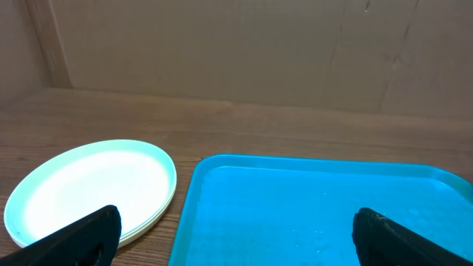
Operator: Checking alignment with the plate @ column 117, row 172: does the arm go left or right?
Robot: left
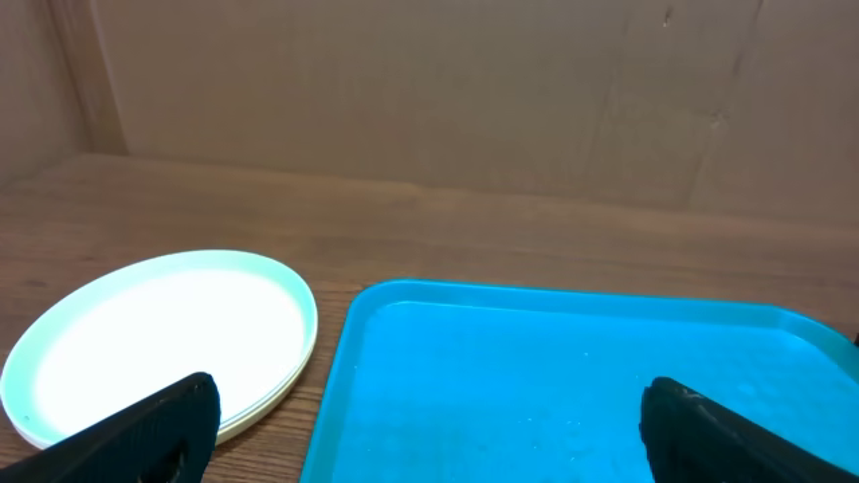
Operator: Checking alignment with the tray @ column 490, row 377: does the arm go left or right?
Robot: right
